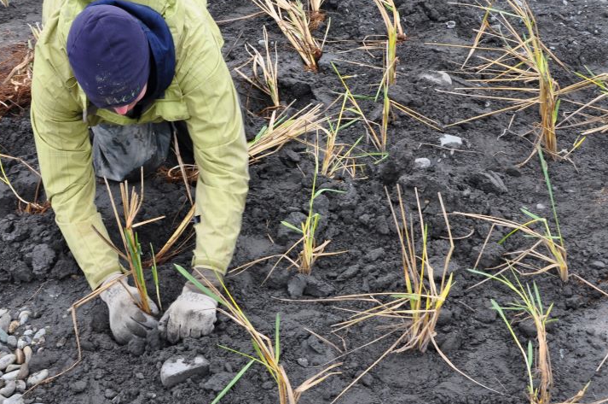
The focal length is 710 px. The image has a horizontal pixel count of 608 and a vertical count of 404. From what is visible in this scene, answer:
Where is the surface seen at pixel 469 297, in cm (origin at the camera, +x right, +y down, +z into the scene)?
(58, 34, 249)

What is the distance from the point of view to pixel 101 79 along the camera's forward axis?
1938 millimetres

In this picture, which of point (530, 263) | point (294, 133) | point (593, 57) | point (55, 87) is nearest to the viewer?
point (55, 87)

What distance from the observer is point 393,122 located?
3.32 metres

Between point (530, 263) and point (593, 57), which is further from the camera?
point (593, 57)

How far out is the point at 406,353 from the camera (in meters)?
2.35

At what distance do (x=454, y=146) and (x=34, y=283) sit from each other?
1814mm

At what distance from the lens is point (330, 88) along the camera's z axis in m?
3.60

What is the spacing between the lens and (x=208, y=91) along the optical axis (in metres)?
2.23

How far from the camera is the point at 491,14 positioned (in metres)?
4.03

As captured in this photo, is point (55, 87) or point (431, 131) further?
point (431, 131)

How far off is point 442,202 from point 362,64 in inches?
47.9

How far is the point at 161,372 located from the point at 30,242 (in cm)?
85

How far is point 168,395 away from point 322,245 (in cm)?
78

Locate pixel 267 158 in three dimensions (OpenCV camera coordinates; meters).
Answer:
(-0.16, -0.19, 3.12)

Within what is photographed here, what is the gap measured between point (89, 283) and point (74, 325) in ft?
0.54

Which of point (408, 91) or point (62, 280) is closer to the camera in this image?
point (62, 280)

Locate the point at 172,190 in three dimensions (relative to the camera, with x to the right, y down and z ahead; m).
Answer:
(-0.55, -0.05, 2.99)

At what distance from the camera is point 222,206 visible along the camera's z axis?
7.64ft

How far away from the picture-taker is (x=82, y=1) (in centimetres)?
212

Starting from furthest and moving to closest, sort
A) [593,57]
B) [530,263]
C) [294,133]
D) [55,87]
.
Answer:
1. [593,57]
2. [294,133]
3. [530,263]
4. [55,87]

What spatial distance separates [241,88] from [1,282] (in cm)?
151

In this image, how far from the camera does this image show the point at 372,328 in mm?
2421
